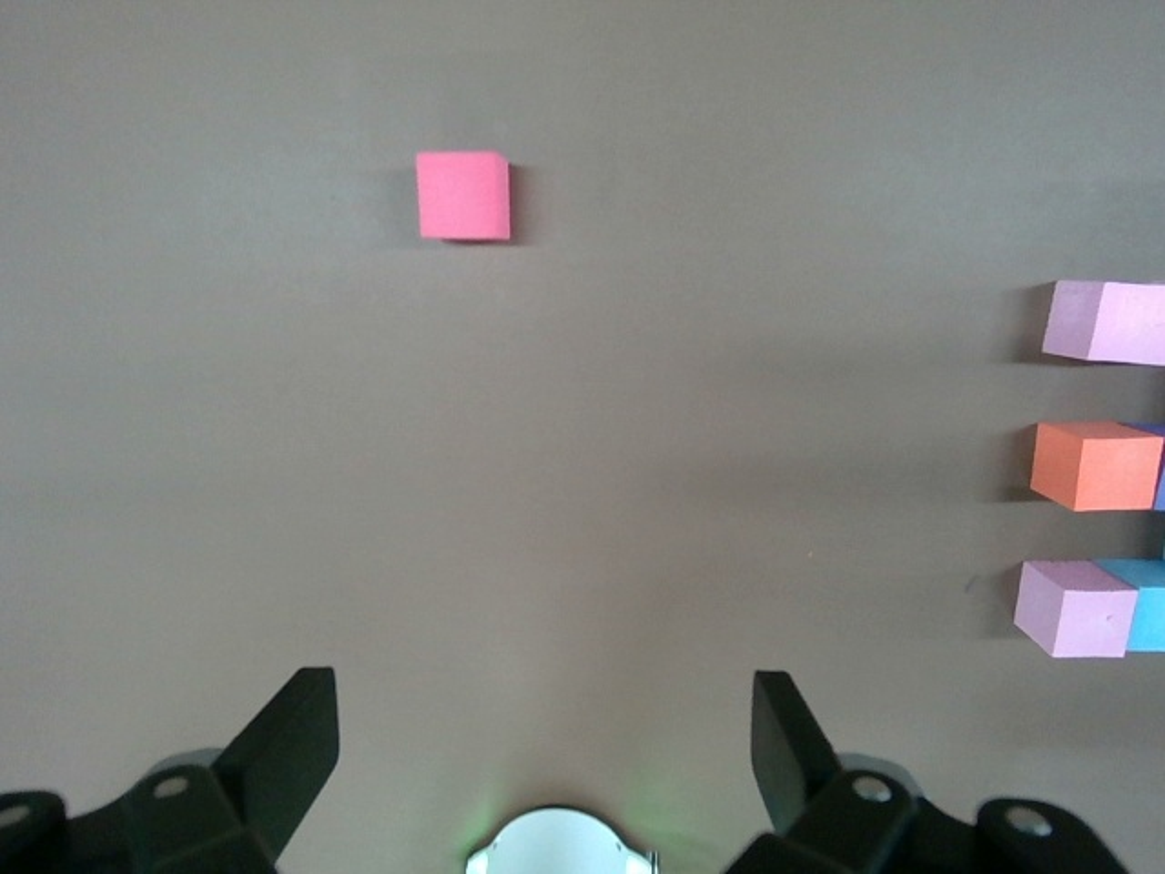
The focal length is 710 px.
To slide the purple block at [1098, 319] toward the pink block at [463, 186], which way do I push it, right or left, from the camera's view?
Left
Imagine showing someone this image flipped left-to-right; which object would they see farther left, the pink block at [463, 186] or the purple block at [1098, 319]?
The purple block
